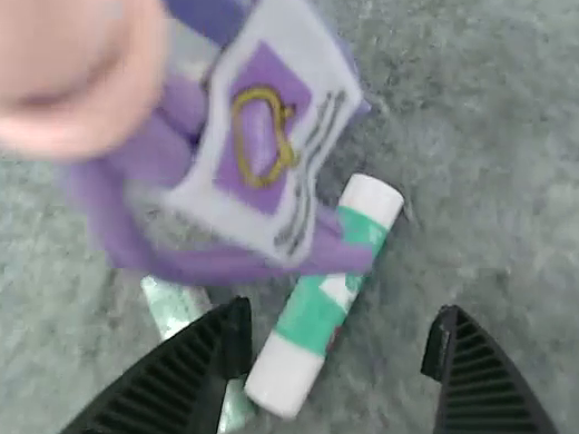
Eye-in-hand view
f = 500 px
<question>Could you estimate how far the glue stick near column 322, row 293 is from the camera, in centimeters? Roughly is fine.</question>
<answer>Around 17 centimeters.</answer>
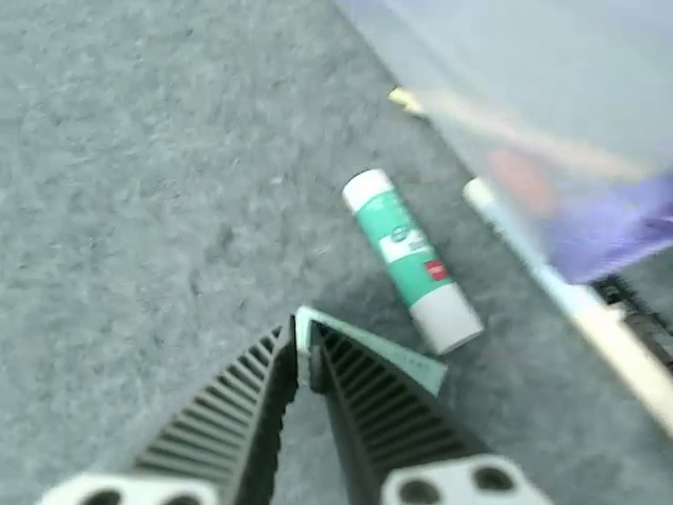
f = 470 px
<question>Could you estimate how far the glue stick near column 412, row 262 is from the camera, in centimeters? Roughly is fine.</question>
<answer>Around 18 centimeters.</answer>
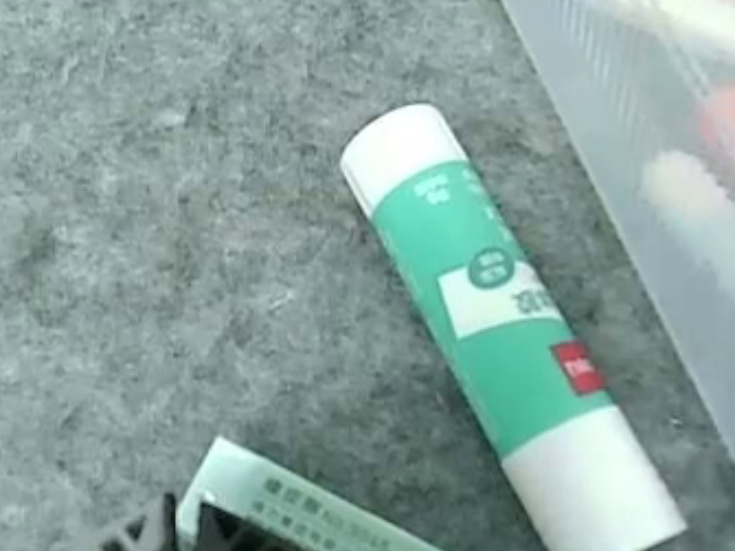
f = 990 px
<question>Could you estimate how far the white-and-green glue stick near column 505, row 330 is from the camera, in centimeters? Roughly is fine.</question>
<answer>Around 16 centimeters.</answer>
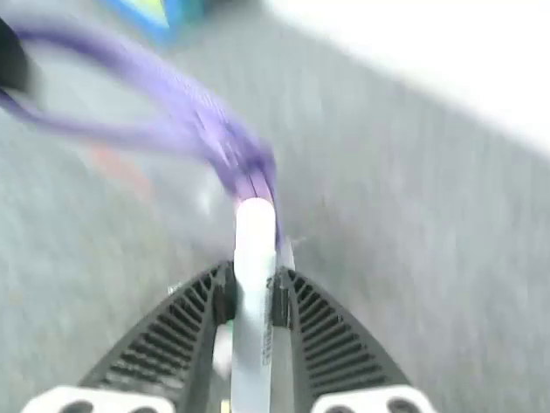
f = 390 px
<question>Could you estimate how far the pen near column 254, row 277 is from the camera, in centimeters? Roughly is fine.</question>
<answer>Around 13 centimeters.</answer>
